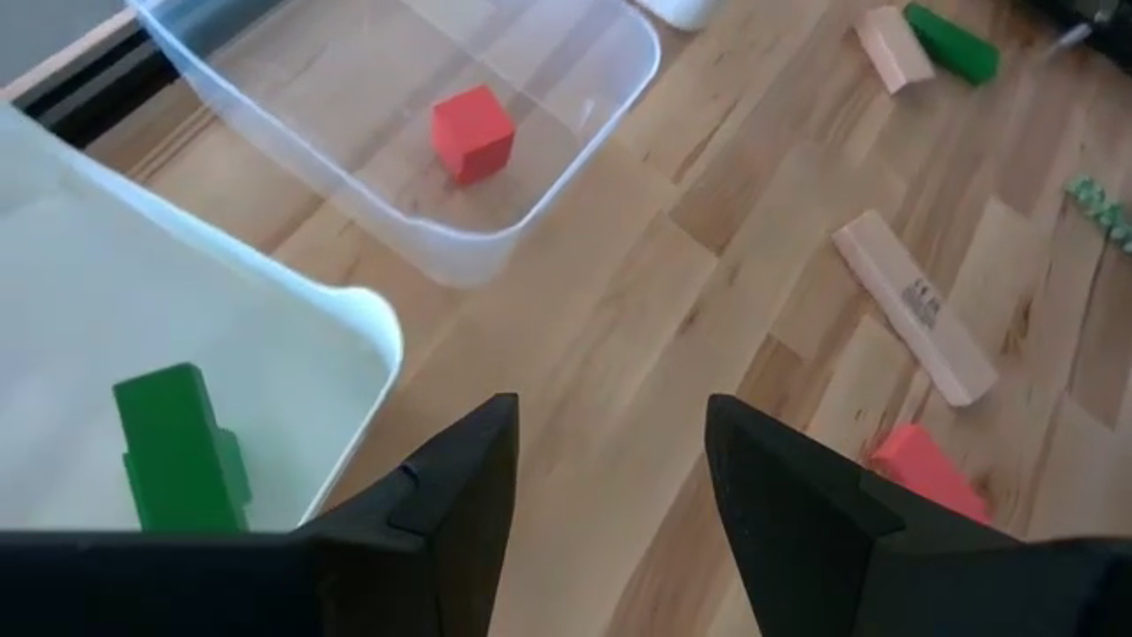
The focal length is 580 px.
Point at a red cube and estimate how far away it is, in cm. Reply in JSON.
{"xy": [471, 131], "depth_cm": 27.4}
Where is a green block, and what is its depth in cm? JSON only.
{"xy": [175, 452], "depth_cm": 19.9}
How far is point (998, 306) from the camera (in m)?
0.361
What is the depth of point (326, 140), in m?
0.288
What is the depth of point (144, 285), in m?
0.248
